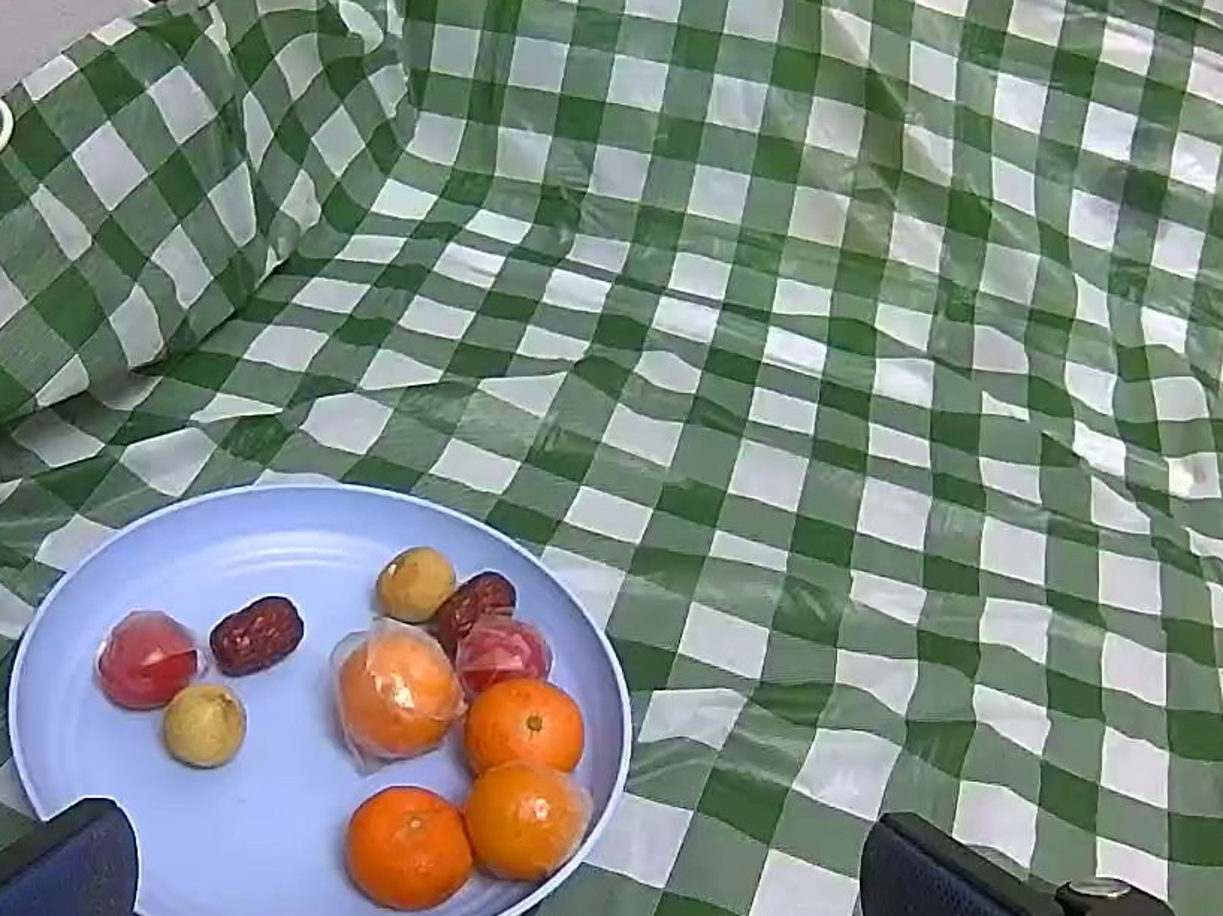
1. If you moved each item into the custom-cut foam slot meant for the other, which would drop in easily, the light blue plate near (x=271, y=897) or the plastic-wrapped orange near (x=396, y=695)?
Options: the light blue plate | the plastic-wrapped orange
the plastic-wrapped orange
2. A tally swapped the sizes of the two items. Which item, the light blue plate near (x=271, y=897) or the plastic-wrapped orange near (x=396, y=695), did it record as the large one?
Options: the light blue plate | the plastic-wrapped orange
the plastic-wrapped orange
